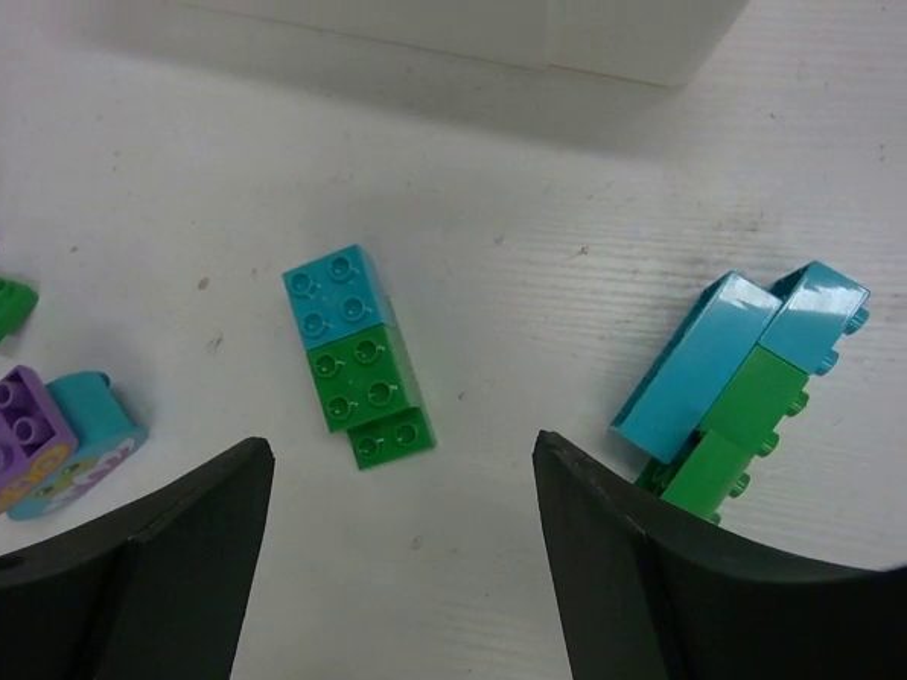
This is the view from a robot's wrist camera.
Quick one: tapping the teal lego seen at (732, 312) to move it farther from the small green brick seen at (361, 371). left or right side, as seen in the image?
left
If this photo were turned upside down, would the teal lego seen at (732, 312) show up to the right or left of the small green brick seen at (361, 371)?
left
